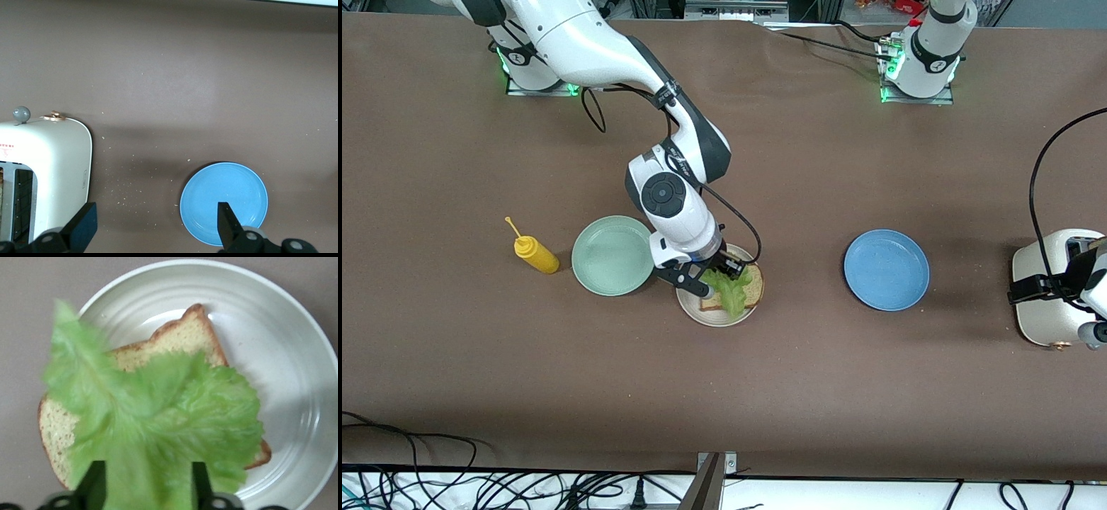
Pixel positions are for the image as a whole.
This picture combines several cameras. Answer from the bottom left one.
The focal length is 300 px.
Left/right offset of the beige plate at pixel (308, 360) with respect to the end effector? right 9.8 cm
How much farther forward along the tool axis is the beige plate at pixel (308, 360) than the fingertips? around 3.0 cm
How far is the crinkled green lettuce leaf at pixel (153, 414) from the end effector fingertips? around 4.1 cm
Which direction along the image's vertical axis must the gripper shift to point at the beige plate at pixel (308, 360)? up
